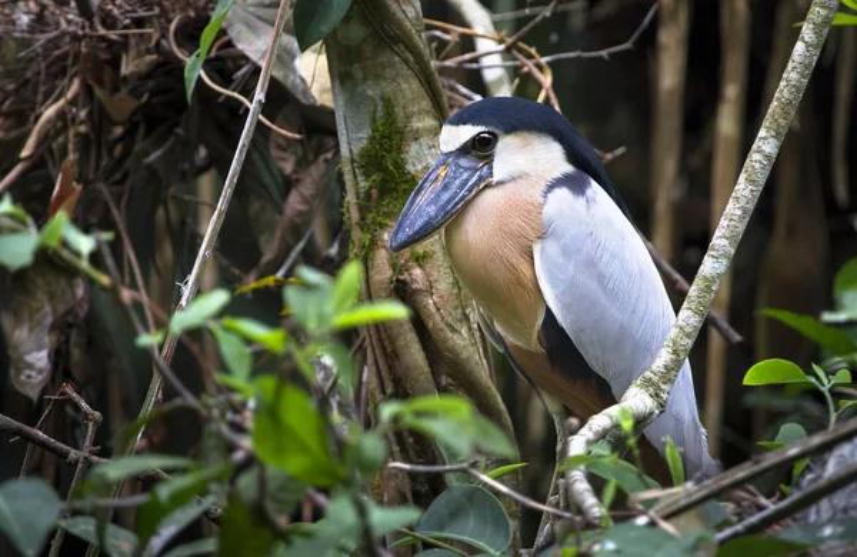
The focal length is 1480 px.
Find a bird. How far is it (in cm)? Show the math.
Position in the image: (552, 266)
Endpoints: (454, 114), (692, 477)
Span in pixels = √((692 − 454)² + (477 − 114)²) = 434 px
Actual span ≈ 26.0 cm
Depth = focal length × actual span ÷ span in pixels = 1480 × 26.0 ÷ 434 = 88.7 cm
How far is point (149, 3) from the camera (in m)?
0.92
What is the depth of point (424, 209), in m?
0.83
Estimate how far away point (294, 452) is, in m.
0.51
